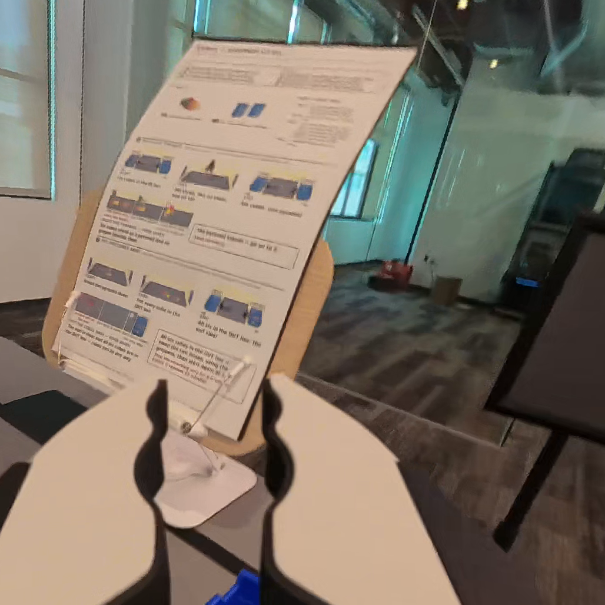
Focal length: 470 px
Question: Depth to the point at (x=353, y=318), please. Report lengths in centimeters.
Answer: 517.5 centimeters.

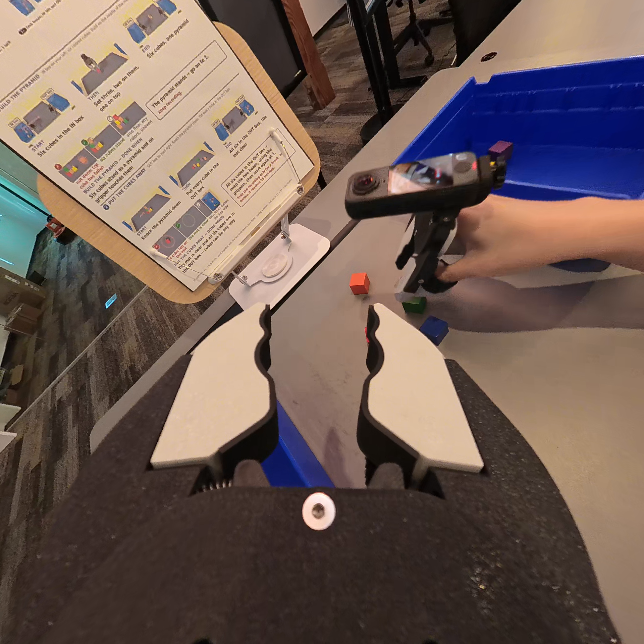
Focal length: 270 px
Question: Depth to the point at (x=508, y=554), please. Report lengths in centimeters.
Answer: 4.5 centimeters.

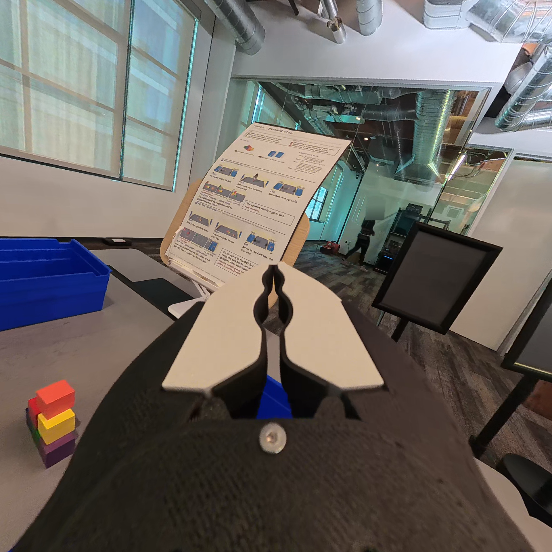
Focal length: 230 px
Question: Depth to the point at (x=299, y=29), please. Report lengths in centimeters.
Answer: 257.2 centimeters.

